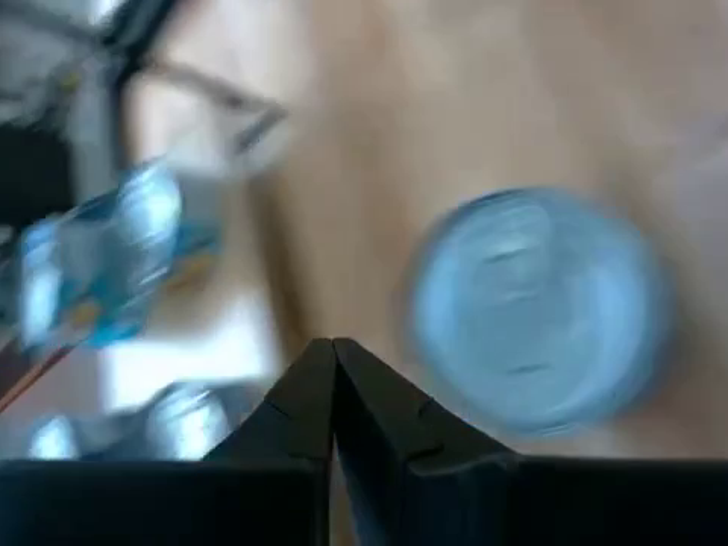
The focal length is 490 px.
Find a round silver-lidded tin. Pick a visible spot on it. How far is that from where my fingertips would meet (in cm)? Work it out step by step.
Where the fingertips would meet: at (336, 364), depth ≈ 11.0 cm
Round silver-lidded tin: at (539, 294), depth ≈ 16.2 cm
Forward = object depth - fingertip depth = 16.2 - 11.0 = 5.2 cm
Right of the fingertips ≈ 7.2 cm
Down from the fingertips ≈ -1.3 cm
Straight-line distance = sqrt(forward^2 + right^2 + down^2) = sqrt(5.2^2 + 7.2^2 + (-1.3)^2) = 9.0 cm
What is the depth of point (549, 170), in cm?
19.0
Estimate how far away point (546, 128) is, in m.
0.192
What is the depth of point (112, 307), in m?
0.322
